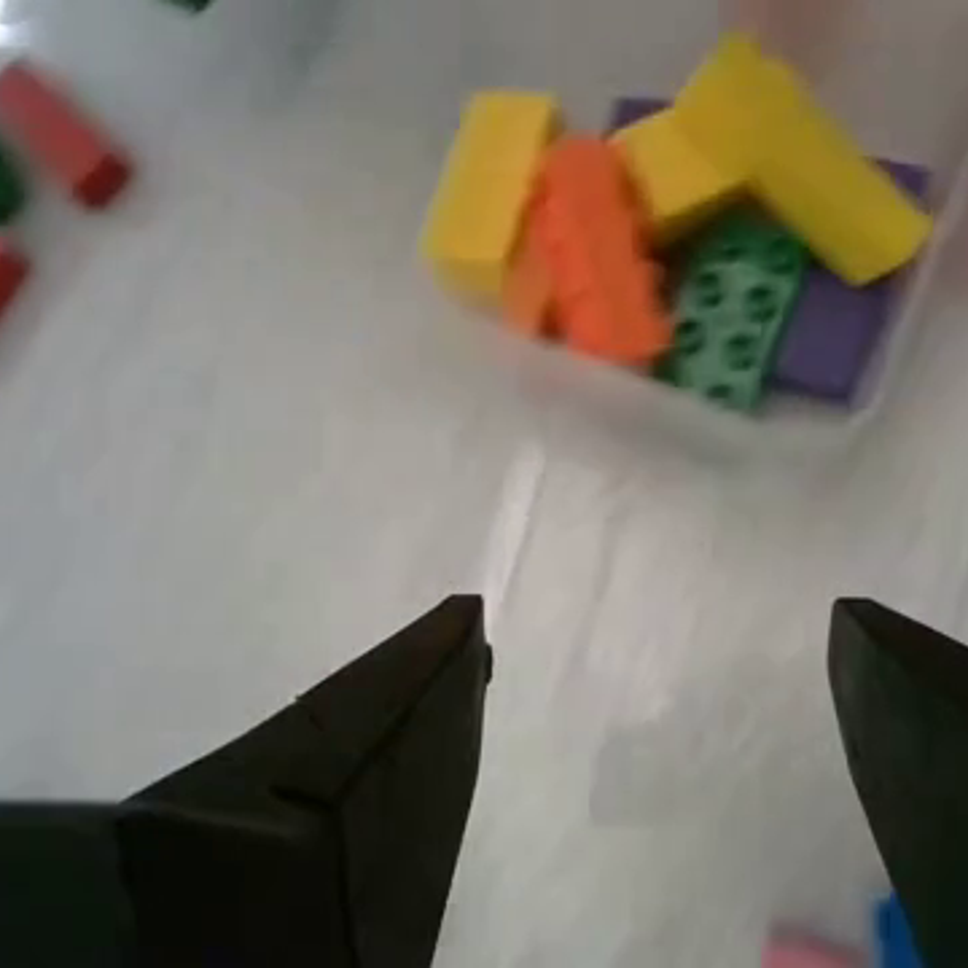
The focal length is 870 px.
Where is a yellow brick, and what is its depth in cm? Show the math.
Pixel: (506, 133)
Edge pixels: (453, 285), (520, 91)
Size in pixels = sqrt((520 - 453)^2 + (285 - 91)^2) = 205 px
Physical size ≈ 6.6 cm
Distance = focal length * physical size / size in pixels = 870 * 6.6 / 205 = 28.0 cm
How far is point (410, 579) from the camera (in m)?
0.286
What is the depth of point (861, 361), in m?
0.258
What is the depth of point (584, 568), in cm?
27.5
